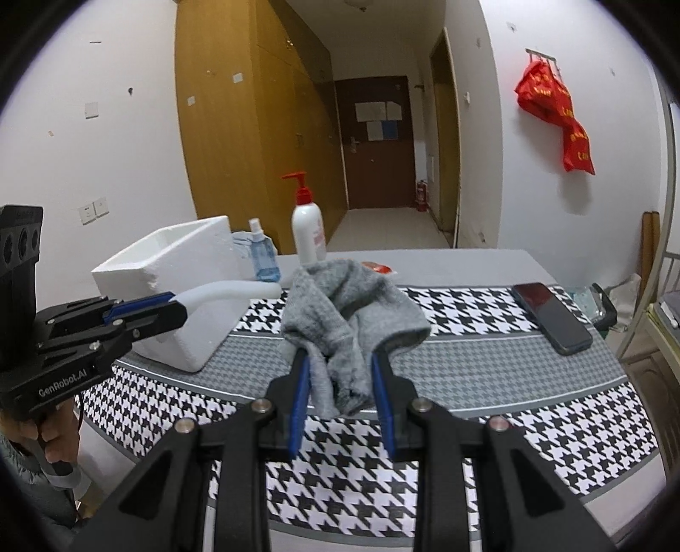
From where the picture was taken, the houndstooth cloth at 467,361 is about 272 mm away.
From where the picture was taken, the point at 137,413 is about 234 mm away.
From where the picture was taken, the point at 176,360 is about 291 mm away.
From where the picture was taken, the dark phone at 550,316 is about 288 mm away.
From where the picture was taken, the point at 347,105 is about 3070 mm away.
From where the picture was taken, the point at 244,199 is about 1446 mm away.
